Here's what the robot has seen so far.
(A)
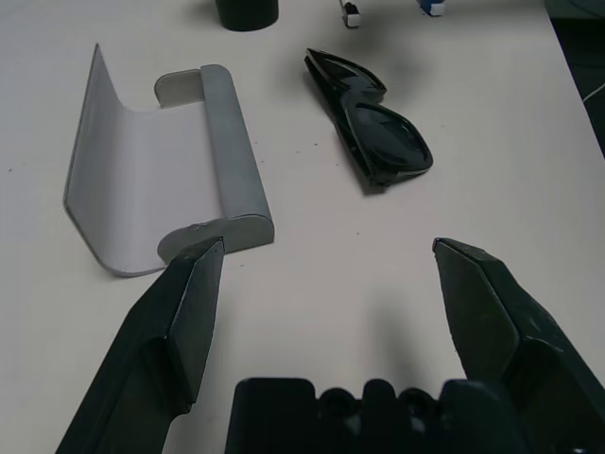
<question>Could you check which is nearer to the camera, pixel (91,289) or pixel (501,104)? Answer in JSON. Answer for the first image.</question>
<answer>{"value": "pixel (91,289)"}</answer>
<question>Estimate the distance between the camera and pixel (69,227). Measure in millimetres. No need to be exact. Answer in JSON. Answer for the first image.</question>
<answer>{"value_mm": 210}</answer>
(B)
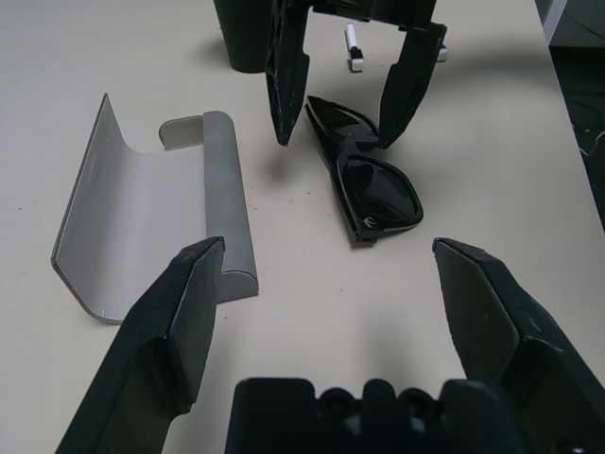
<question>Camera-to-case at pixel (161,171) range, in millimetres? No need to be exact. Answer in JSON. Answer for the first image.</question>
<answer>{"value_mm": 234}</answer>
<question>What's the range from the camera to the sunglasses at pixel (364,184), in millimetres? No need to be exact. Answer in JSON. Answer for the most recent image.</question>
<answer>{"value_mm": 229}</answer>
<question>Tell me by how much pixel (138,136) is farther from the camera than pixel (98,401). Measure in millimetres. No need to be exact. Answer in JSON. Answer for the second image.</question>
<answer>{"value_mm": 249}</answer>
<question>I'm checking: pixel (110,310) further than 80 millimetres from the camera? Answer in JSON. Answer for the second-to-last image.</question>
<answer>{"value": true}</answer>
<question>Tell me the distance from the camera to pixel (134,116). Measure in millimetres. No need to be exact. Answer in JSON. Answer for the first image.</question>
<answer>{"value_mm": 279}</answer>
